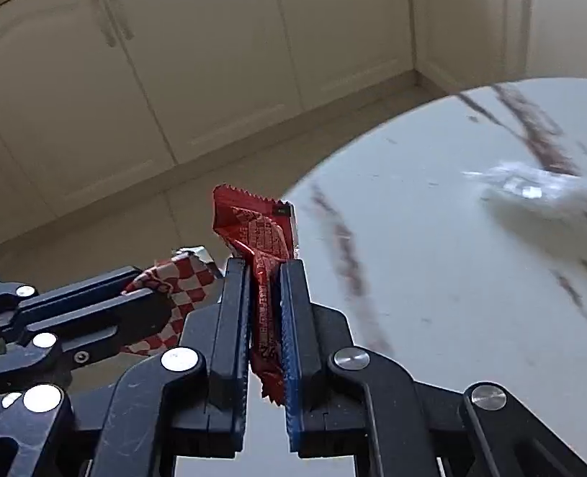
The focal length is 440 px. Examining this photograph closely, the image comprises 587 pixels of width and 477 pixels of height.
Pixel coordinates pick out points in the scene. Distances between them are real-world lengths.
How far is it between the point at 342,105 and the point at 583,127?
1160mm

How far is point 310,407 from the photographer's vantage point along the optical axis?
77mm

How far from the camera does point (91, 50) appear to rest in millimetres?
934

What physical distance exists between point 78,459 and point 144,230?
4.183 feet

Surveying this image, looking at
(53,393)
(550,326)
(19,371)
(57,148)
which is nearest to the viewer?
(53,393)

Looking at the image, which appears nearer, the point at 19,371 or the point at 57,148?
the point at 19,371

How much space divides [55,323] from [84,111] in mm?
1079

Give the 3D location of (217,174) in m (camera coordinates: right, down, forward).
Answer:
(-0.235, -0.196, 1.361)

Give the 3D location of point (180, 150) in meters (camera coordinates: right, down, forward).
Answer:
(-0.334, -0.255, 1.268)

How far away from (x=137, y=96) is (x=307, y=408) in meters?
1.157

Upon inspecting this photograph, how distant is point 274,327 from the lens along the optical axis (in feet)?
0.384

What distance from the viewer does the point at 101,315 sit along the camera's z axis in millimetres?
147

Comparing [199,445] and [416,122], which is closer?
[199,445]

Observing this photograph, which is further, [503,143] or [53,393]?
[503,143]

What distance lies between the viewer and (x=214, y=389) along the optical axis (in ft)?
0.261

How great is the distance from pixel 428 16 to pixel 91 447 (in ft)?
4.495

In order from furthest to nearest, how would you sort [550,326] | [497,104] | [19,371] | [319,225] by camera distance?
[497,104], [319,225], [550,326], [19,371]

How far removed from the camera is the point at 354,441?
73 mm

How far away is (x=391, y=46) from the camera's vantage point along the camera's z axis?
1.298m

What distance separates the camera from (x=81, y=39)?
2.973ft

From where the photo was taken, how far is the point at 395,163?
11.97 inches

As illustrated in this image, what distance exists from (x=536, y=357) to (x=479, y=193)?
0.118 m

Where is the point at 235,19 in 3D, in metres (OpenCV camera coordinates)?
(-0.144, -0.558, 1.035)
